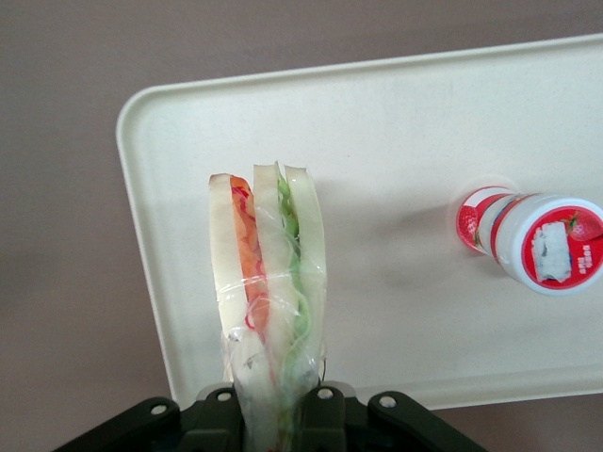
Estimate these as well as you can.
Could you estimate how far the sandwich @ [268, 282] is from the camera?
About 12.3 cm.

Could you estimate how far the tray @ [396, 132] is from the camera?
About 25.5 cm.

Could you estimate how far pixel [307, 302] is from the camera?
About 12.3 cm.

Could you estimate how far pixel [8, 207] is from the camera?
About 27.0 cm.

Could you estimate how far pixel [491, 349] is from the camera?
About 29.3 cm.

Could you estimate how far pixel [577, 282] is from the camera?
About 18.5 cm.

